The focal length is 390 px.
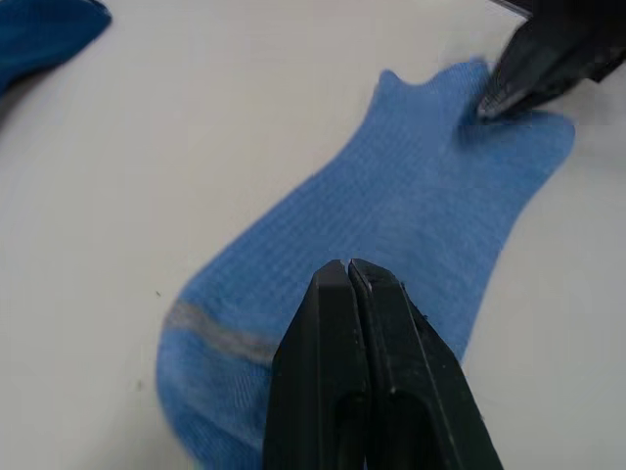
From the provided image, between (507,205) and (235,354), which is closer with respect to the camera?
(235,354)

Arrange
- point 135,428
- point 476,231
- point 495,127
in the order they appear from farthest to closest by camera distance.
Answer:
point 495,127
point 476,231
point 135,428

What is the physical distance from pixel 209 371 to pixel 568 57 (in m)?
0.173

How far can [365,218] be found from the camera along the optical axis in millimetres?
140

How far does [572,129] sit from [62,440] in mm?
230

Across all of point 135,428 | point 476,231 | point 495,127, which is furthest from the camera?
point 495,127

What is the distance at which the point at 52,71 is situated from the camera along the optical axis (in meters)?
0.226

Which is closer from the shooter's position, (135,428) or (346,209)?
(135,428)

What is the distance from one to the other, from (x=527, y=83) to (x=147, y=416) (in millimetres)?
173

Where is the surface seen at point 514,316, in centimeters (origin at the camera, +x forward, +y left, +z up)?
(12.1, -6.4, -2.6)

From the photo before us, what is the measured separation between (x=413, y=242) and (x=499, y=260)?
0.102 ft

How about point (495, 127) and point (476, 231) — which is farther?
point (495, 127)

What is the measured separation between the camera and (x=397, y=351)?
2.43 inches

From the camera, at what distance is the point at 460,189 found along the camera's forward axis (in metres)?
0.154

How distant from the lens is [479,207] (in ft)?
0.487

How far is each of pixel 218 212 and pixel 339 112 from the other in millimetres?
89

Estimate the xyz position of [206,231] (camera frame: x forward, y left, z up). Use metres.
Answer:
(0.136, 0.036, 0.001)

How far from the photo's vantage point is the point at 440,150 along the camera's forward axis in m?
0.169

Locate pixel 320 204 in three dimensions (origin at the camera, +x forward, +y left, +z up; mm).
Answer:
(145, -4, 11)

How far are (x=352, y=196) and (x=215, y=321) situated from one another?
2.79 inches

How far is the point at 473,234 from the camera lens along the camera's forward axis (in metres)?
0.139

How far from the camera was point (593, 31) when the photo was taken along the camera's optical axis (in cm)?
15.1

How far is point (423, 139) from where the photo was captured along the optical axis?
17.3 cm
